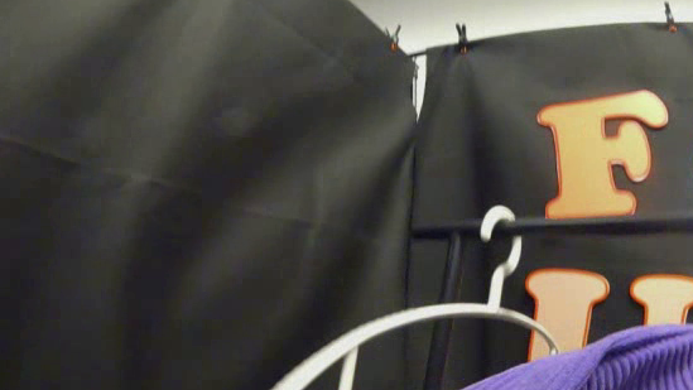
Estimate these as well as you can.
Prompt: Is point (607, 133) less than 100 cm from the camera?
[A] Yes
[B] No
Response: A

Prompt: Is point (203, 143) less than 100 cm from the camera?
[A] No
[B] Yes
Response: B

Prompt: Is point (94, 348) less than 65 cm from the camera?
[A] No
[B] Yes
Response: B

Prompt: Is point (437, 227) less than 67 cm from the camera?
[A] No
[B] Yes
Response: B

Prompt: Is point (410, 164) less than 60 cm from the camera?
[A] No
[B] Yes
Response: A

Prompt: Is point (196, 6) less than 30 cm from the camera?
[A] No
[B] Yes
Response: A

